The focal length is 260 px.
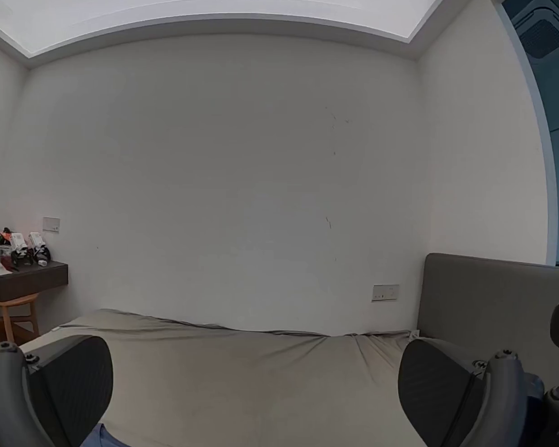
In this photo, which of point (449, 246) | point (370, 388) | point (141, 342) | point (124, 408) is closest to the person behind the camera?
point (124, 408)

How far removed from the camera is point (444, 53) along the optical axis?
3.803 feet

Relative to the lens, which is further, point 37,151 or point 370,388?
point 37,151

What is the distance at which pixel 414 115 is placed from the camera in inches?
57.72

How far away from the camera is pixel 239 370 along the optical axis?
0.92m

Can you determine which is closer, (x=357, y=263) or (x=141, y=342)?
(x=141, y=342)

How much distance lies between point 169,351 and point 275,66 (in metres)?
1.68

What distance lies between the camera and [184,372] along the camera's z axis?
0.84 m

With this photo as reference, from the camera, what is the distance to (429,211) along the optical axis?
1.46m

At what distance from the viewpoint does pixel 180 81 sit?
1.36 metres

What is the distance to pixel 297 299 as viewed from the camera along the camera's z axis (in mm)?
1392

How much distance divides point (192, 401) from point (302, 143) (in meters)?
1.33

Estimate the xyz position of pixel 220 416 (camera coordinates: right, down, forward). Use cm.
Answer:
(-16.7, 59.2, 63.0)

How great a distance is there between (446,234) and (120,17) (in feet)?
8.37

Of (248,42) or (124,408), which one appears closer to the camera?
(124,408)

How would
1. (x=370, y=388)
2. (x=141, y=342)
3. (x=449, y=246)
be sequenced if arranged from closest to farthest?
1. (x=370, y=388)
2. (x=141, y=342)
3. (x=449, y=246)

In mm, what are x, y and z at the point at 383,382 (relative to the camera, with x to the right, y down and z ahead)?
(428, 639, 860)

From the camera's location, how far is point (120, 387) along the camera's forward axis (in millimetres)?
644

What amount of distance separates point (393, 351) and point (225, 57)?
196.6 centimetres

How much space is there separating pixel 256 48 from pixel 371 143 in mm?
951

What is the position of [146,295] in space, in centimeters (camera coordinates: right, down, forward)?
(-77.1, 42.8, 132.8)

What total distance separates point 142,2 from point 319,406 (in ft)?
7.76

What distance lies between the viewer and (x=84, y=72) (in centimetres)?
130.3
